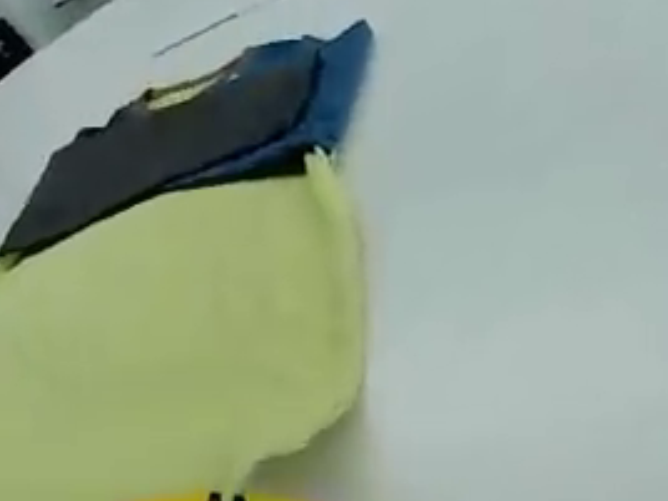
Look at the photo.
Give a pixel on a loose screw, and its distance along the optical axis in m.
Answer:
I can't spot any loose screw.
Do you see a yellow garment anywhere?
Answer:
Yes
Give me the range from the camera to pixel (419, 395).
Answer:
About 0.189 metres from the camera.
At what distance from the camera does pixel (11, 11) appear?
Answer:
About 2.238 metres.
